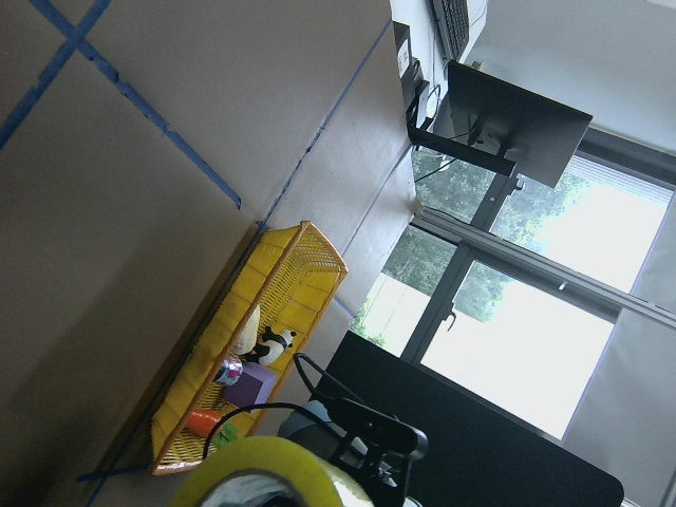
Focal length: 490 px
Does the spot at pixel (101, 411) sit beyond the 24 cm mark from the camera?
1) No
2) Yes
2
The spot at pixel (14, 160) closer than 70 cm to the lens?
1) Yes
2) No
1
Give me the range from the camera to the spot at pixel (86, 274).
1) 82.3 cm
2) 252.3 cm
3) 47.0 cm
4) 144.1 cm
3
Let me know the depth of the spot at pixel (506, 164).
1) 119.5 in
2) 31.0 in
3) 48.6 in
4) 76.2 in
3
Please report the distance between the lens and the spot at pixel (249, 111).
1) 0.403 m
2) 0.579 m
2
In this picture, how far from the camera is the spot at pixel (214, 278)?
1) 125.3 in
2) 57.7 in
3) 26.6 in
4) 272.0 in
3
